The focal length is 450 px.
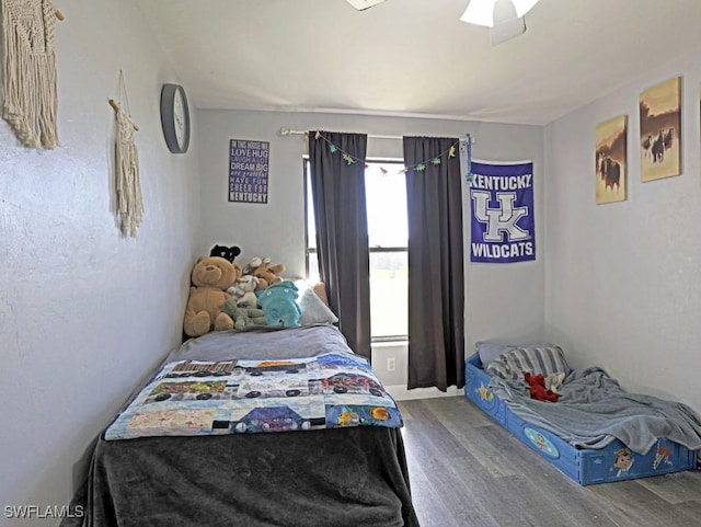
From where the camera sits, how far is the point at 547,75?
2859 mm

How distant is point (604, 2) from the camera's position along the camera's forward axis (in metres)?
2.02

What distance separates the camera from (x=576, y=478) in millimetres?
2365

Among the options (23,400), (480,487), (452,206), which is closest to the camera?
(23,400)

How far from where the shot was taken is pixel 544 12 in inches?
82.7

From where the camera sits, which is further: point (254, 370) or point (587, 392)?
point (587, 392)

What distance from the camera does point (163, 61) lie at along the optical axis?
2484mm

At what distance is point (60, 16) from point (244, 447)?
1.33 m

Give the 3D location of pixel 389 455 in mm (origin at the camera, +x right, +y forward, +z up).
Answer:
(131, 1509, -648)

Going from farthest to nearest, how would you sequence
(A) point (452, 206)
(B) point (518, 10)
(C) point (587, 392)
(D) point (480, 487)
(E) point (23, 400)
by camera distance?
(A) point (452, 206)
(C) point (587, 392)
(D) point (480, 487)
(B) point (518, 10)
(E) point (23, 400)

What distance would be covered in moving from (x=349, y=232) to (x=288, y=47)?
1.49 meters

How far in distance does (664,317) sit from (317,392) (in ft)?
7.83

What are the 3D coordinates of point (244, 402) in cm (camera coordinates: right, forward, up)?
(-37, 155, -48)

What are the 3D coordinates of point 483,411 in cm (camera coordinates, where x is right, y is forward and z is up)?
(102, 340, -113)

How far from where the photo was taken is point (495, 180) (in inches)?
152

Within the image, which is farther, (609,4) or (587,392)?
(587,392)

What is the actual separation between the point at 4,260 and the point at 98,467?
72 centimetres

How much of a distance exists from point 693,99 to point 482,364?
7.51ft

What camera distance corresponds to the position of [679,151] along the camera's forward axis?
2670mm

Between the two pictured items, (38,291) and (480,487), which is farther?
(480,487)

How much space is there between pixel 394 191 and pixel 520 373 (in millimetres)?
1764

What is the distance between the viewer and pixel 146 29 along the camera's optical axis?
7.04 ft

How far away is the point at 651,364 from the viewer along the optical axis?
2889 millimetres
